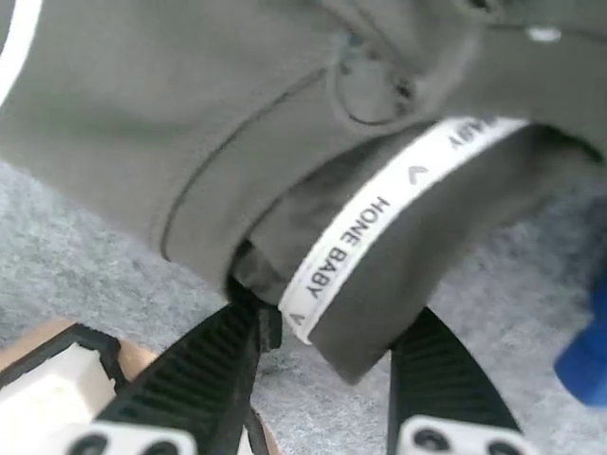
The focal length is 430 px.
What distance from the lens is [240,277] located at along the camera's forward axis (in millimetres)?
116

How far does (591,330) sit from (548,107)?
0.194 ft

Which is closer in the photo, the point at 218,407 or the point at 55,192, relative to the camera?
the point at 218,407

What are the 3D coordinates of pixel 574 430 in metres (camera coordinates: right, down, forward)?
(0.101, 0.076, 0.157)

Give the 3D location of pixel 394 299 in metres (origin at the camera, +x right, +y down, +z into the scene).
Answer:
(0.022, 0.018, 0.102)

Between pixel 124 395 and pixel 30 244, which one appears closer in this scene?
pixel 124 395

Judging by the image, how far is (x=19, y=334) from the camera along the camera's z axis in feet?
0.505

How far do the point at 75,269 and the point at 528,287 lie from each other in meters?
0.139

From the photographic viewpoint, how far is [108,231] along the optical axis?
129mm

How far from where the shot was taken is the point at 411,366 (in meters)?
0.094

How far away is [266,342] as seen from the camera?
12.2cm

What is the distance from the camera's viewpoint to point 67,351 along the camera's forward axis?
155 millimetres

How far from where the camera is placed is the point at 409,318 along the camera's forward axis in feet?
0.343

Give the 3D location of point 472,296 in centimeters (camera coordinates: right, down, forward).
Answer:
(5.2, 2.2, 13.1)

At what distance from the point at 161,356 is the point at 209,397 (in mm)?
15

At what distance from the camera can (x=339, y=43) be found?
0.297 ft

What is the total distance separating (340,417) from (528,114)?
12.5 centimetres

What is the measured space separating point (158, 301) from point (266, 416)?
2.46 inches

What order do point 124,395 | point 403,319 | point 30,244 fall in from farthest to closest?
point 30,244 → point 403,319 → point 124,395

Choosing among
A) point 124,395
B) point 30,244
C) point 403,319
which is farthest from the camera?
point 30,244

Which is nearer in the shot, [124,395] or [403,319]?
[124,395]

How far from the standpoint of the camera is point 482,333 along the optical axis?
0.450ft
